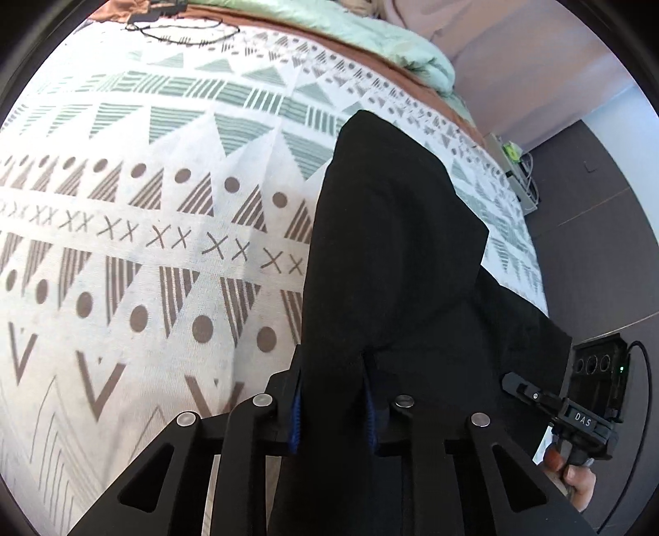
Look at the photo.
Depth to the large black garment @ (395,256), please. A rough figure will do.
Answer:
13 cm
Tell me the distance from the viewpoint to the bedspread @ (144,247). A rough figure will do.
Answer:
13 cm
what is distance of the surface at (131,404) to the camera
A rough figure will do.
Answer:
10 cm
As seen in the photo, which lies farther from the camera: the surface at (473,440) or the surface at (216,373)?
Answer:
The surface at (216,373)
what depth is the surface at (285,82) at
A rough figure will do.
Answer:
27 cm
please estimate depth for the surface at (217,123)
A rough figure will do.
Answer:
19 cm
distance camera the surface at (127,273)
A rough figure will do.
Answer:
12 cm
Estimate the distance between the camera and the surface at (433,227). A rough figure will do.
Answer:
15 cm
